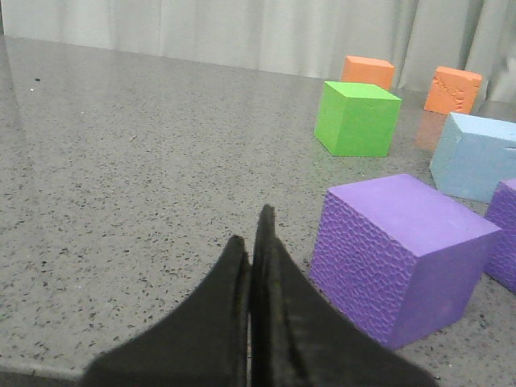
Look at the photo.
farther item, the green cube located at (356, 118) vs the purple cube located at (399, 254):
the green cube
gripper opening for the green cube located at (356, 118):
8.2cm
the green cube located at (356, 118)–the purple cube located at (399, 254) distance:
23.9cm
